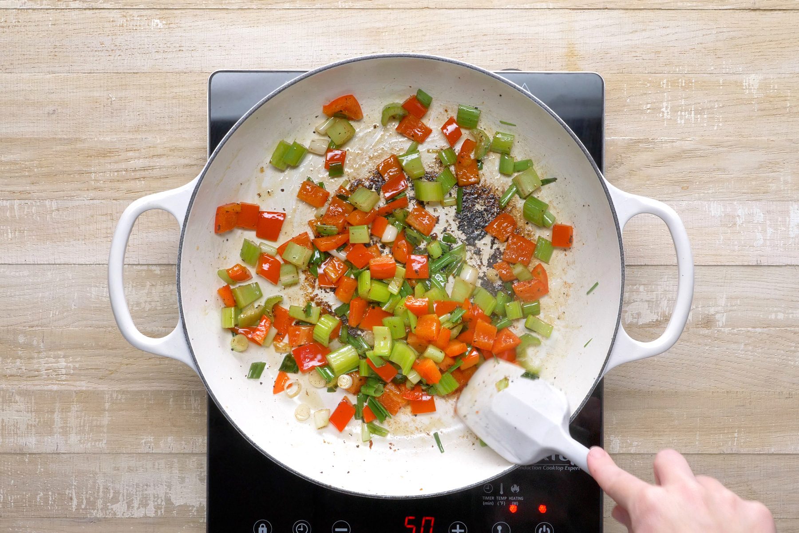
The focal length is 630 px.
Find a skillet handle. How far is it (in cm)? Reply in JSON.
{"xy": [117, 264], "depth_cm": 40.3}
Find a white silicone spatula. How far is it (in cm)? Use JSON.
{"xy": [518, 415], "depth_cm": 42.2}
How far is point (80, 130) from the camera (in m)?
0.47
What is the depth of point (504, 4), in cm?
47.0
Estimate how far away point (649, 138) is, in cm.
47.0
